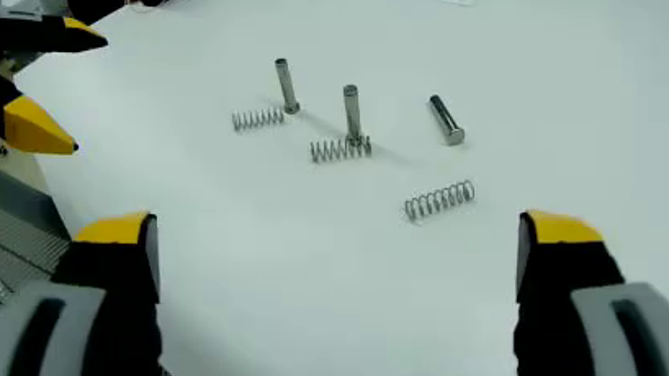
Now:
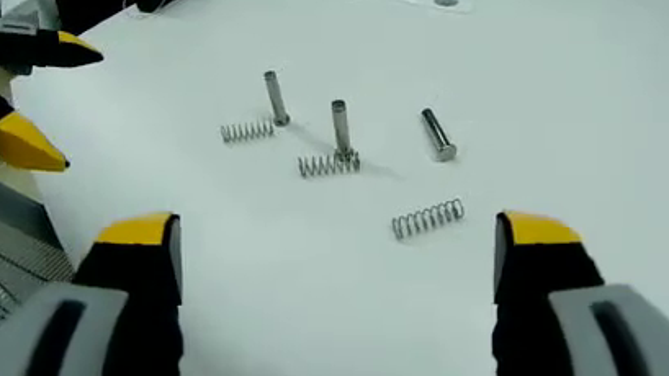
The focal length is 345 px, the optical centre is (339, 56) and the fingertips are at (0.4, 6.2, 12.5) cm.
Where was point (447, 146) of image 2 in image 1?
[455, 130]
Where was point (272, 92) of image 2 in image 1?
[282, 79]
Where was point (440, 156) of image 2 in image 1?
[449, 140]
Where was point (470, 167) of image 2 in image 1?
[478, 151]
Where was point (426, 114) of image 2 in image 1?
[434, 100]
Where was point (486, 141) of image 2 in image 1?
[493, 129]
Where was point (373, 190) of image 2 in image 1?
[383, 175]
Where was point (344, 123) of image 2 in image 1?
[355, 108]
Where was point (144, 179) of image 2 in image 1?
[149, 167]
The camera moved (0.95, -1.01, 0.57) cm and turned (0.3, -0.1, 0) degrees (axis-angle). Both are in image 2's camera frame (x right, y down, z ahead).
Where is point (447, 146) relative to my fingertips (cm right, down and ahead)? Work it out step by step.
Match in image 1: (455, 130)
Lens distortion: small
With the camera's turn undone = (455, 130) rotated by (-0.3, 0.1, 0) degrees = (456, 132)
Disparity in y = 132 - 146 = -14 px
Pixels from centre = 132 - 56 = 76 px
Depth = (focal length * move down - pixels from centre * move ahead) / disparity = (345 * (-1.01) - 76 * 0.57) / (-14) = (-348.45 - 43.32) / (-14) = -391.77 / (-14) = 28.0 cm
Right of the camera: about 9.2 cm
Down from the camera: about 7.7 cm
Offset = (right, down, depth) - fingertips = (9.2, 7.7, 28.0) - (0.4, 6.2, 12.5) = (8.8, 1.5, 15.5) cm
If I closed now, would that point be between the fingertips? no
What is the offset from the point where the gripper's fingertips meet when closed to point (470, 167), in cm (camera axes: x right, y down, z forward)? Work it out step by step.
Match in image 1: (478, 151)
Lens distortion: too large to triangulate
Depth: about 26.3 cm
Right of the camera: about 10.9 cm
Down from the camera: about 9.3 cm
Offset = (right, down, depth) - fingertips = (10.9, 9.3, 26.3) - (0.4, 6.2, 12.5) = (10.5, 3.1, 13.8) cm
If I closed now, would that point be between the fingertips? no
